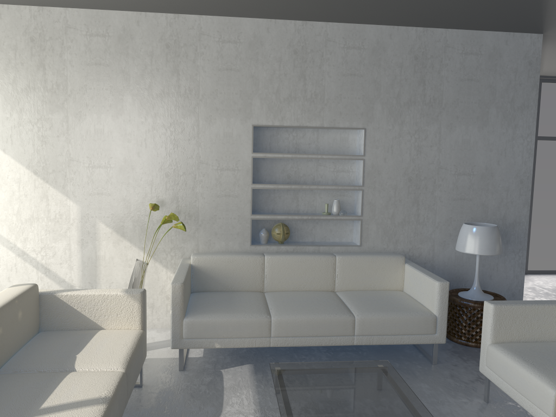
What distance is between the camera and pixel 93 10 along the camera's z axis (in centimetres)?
365

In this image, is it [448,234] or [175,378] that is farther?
[448,234]

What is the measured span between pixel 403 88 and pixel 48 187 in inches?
116

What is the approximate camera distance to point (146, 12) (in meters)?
3.69

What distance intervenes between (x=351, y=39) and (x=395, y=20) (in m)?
0.36

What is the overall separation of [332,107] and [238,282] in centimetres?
160

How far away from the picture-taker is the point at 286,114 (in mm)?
3883

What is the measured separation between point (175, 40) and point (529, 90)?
2.96 m

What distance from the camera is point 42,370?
2310 millimetres

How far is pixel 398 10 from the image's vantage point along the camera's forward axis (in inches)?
138

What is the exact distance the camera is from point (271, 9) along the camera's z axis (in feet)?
11.7

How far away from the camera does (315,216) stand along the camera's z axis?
13.1 ft

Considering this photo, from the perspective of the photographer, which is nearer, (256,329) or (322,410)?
(322,410)

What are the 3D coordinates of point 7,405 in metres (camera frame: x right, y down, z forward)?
(-1.10, 0.80, 1.95)

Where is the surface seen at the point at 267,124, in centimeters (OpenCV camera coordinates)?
(-8, -68, 388)

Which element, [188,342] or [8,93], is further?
[8,93]

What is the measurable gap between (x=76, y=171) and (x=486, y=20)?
3.38 m

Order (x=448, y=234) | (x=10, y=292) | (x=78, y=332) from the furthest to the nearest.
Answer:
(x=448, y=234)
(x=78, y=332)
(x=10, y=292)

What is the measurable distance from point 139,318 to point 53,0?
2.36m

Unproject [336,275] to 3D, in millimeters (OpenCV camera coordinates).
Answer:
(464, 529, 3827)

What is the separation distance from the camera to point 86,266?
12.6 feet

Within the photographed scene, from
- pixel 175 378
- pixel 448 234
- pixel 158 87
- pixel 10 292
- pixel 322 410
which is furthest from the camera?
pixel 448 234

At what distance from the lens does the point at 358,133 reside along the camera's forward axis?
4155 mm
